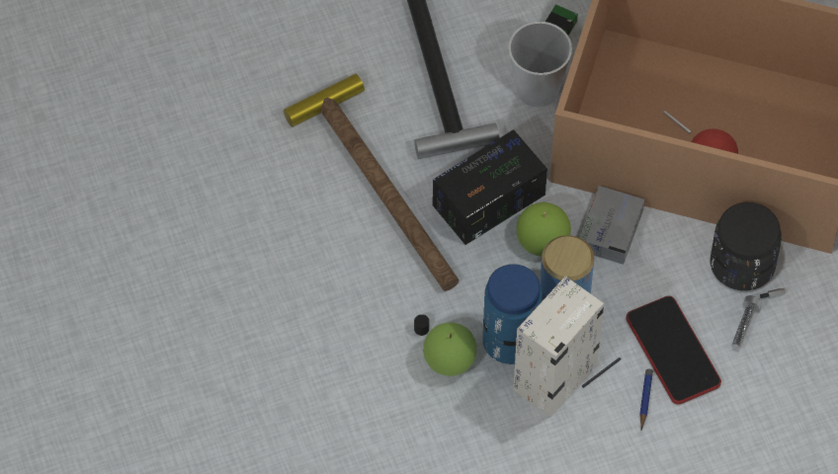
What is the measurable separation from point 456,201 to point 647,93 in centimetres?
33.9

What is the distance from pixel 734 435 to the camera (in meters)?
3.936

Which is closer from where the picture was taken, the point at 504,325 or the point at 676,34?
the point at 504,325

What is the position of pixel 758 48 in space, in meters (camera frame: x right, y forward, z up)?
(0.453, 4.166, 0.251)

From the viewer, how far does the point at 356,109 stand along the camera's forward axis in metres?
4.173

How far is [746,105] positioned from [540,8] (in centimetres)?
31.5

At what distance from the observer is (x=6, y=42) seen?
13.857 ft

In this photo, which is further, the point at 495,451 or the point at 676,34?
the point at 676,34

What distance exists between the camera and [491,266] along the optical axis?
159.67 inches

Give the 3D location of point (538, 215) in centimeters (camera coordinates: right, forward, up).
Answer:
(15.3, 401.8, 2.7)

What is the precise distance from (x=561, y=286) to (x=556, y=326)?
56mm

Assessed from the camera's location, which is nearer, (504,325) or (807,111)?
(504,325)

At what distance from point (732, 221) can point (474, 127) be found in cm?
38.0

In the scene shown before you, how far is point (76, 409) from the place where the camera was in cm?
395.2

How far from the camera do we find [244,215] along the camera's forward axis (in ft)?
13.424

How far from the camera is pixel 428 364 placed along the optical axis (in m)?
3.954

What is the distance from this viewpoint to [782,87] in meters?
4.188
